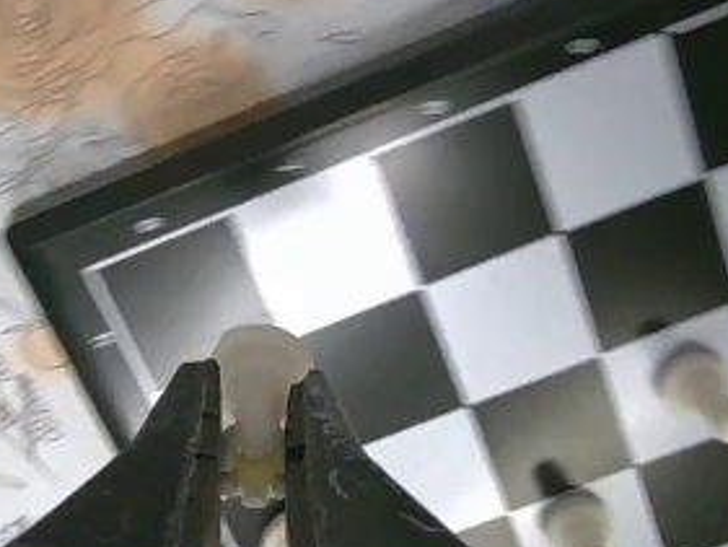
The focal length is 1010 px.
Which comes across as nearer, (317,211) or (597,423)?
(317,211)

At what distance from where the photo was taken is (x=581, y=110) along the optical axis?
0.692 feet

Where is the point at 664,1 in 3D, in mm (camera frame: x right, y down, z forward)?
(59, -54, 205)

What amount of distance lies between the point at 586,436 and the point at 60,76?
0.14 metres

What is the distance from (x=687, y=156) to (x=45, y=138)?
0.14m

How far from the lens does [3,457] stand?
0.789 feet

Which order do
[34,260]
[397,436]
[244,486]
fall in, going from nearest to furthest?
1. [244,486]
2. [34,260]
3. [397,436]

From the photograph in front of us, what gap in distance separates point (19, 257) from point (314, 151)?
0.07 m

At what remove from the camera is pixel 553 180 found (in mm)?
216

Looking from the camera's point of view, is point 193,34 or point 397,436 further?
point 397,436

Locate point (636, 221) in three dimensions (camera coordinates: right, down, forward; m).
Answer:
(0.057, -0.011, 0.221)

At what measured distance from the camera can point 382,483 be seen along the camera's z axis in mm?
99

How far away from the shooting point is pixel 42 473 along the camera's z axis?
0.798 ft

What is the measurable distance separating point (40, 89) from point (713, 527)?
0.619ft

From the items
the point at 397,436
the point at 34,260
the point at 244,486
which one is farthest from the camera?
the point at 397,436

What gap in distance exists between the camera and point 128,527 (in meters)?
0.09

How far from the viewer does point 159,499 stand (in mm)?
92

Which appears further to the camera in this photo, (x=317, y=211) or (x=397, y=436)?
(x=397, y=436)

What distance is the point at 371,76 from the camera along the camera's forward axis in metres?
0.20

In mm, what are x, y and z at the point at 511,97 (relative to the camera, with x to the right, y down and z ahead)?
(29, -36, 208)

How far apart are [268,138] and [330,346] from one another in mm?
48

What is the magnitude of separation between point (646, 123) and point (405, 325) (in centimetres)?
6.5

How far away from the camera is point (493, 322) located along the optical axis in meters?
0.23
